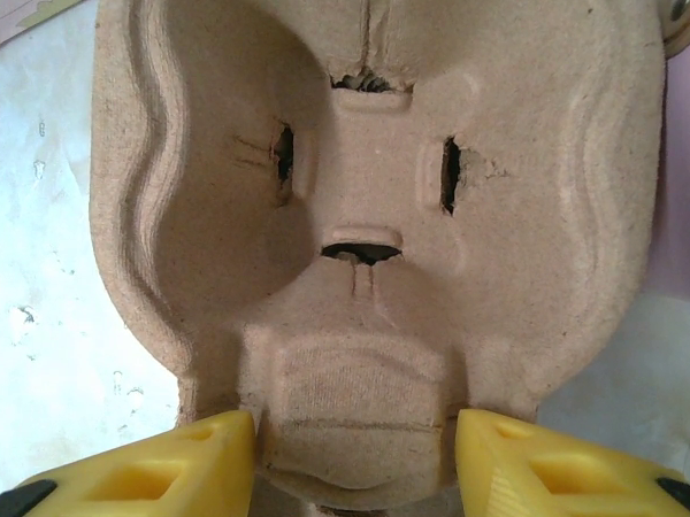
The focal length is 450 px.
Between the point at (675, 408) and the point at (102, 274), the nearer to the camera turns out to be the point at (102, 274).
The distance from the camera to the point at (220, 503) is 73 mm.
The estimated depth of the point at (649, 313) from the camera is 168 mm.
Of the two, the point at (136, 54) and the point at (457, 291), the farther is the point at (457, 291).
The z-distance from the camera to the point at (231, 1) is 91 mm.
